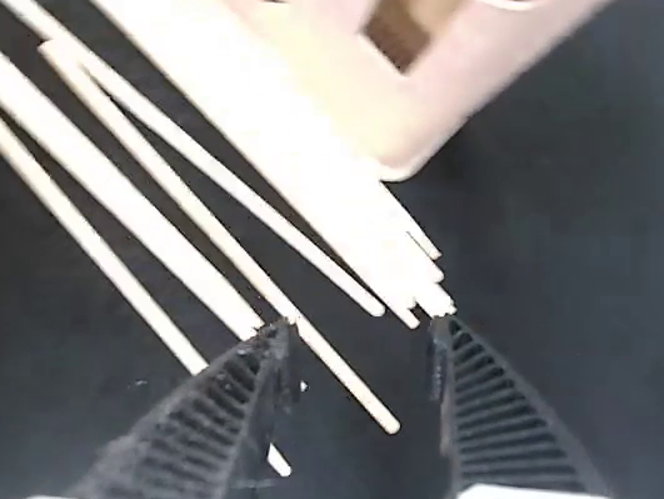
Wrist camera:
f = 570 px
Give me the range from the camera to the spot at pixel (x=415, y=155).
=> 0.231 m
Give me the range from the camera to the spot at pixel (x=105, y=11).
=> 0.217 m
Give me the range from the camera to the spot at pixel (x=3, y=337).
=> 0.185 m
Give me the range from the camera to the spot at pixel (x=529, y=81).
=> 0.279 m
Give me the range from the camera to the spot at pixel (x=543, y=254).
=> 0.259 m
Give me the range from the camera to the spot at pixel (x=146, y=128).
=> 0.212 m
